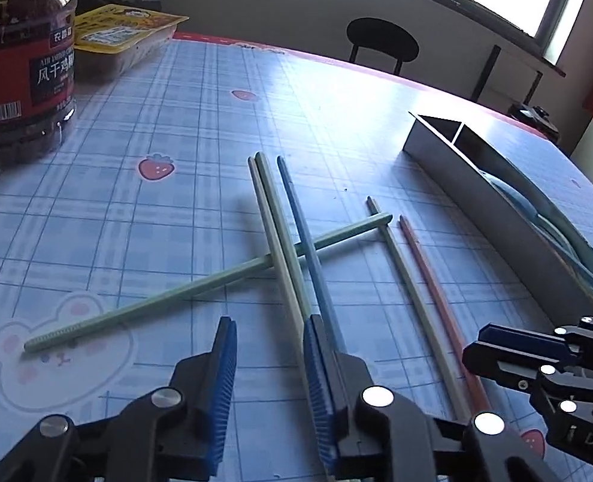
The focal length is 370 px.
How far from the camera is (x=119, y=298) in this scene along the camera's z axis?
6.12 inches

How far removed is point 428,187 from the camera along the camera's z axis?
0.318 m

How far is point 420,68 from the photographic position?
1317 millimetres

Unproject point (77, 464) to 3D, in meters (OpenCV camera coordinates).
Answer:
(-0.045, 0.048, 0.057)

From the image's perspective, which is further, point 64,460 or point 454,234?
point 454,234

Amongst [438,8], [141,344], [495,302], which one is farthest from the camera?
[438,8]

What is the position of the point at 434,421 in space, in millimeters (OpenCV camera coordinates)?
(33, 42, 75)

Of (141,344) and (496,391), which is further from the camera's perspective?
(496,391)

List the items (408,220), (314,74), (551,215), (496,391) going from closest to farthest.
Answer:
(496,391), (408,220), (551,215), (314,74)

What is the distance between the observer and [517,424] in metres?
0.162

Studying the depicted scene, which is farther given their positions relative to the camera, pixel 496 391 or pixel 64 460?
pixel 496 391

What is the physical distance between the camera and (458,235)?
0.275m

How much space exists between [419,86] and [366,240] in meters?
0.490

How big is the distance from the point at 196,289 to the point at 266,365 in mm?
47

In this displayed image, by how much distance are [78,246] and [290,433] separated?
137 millimetres

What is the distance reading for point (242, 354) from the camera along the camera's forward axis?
156 millimetres

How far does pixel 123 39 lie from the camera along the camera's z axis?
0.950 feet

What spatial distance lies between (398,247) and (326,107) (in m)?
0.214

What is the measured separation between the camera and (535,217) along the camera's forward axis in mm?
290

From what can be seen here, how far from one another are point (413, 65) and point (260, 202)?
1372 millimetres

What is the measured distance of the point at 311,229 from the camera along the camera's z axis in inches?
8.99

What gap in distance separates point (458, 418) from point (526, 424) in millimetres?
54

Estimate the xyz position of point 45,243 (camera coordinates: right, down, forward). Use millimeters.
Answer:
(-131, 2, 161)
